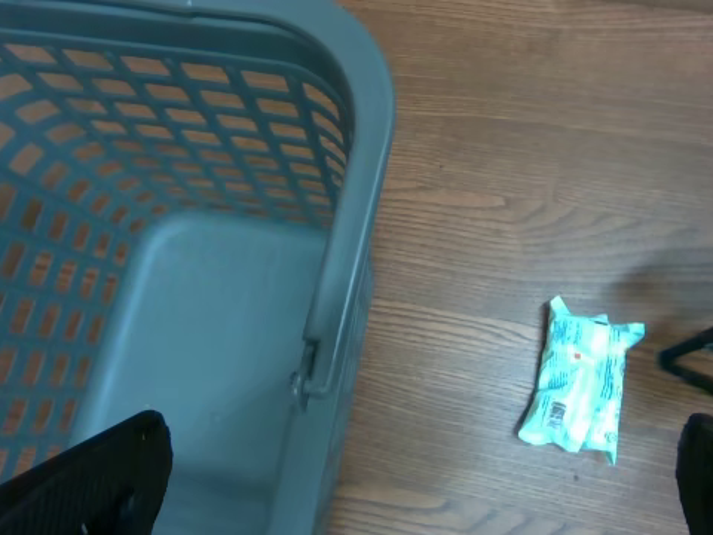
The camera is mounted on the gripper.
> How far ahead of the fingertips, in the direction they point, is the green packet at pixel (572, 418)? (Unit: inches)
9.3
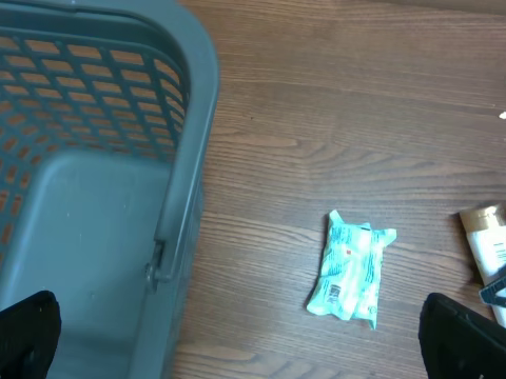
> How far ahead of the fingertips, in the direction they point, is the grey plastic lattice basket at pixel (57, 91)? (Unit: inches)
10.1
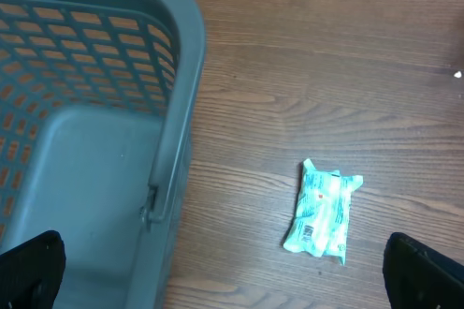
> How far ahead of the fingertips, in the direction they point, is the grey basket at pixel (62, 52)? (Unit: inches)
10.2
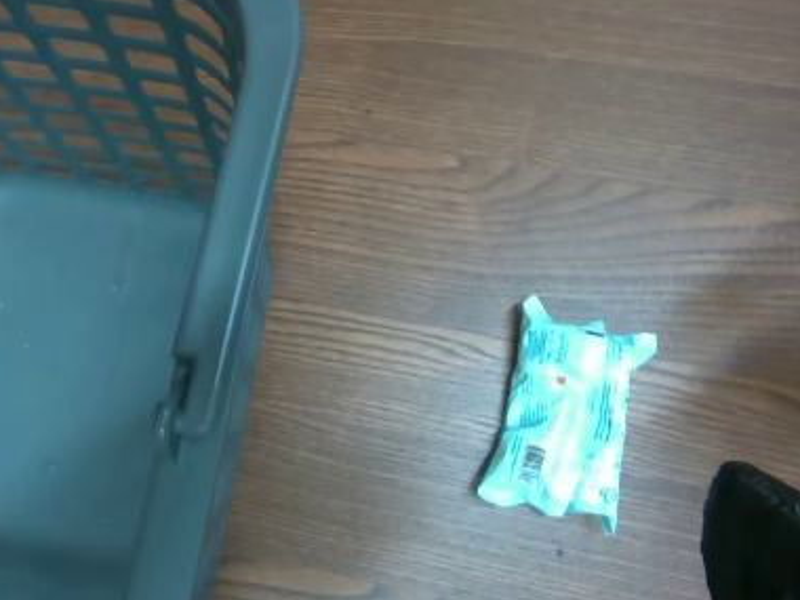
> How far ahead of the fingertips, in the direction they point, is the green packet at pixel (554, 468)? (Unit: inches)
9.3
